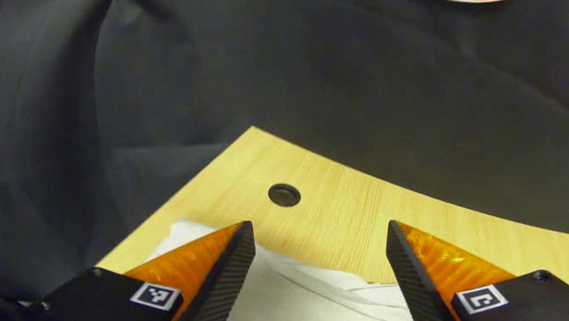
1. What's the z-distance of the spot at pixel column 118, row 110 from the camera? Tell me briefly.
Approximately 44.6 cm.
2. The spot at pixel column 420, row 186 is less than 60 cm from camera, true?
yes
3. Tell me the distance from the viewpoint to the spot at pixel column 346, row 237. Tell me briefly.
The spot at pixel column 346, row 237 sits about 38.0 cm away.
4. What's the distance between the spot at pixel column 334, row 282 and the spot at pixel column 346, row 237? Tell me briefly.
Somewhere around 9.1 cm.
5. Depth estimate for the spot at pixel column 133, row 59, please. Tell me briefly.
Roughly 38.5 cm.
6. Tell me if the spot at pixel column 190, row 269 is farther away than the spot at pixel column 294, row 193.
no
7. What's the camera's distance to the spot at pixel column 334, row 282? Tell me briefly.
Its depth is about 30.6 cm.
